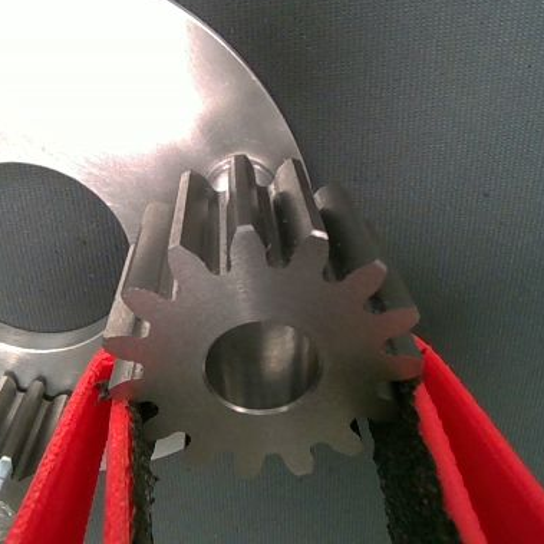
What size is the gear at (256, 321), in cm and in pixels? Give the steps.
True span ≈ 4.2 cm
Edge pixels: (138, 240), (389, 414)
Span in pixels = sqrt((389 - 138)^2 + (414 - 240)^2) = 305 px
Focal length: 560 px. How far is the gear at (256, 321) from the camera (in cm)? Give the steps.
Distance from the camera = focal length * true span / span in pixels = 560 * 4.2 / 305 = 7.7 cm
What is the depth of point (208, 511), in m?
0.170
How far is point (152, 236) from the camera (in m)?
0.080
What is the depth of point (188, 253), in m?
0.067
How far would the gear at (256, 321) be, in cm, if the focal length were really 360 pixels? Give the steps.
Distance from the camera = focal length * true span / span in pixels = 360 * 4.2 / 305 = 5.0 cm
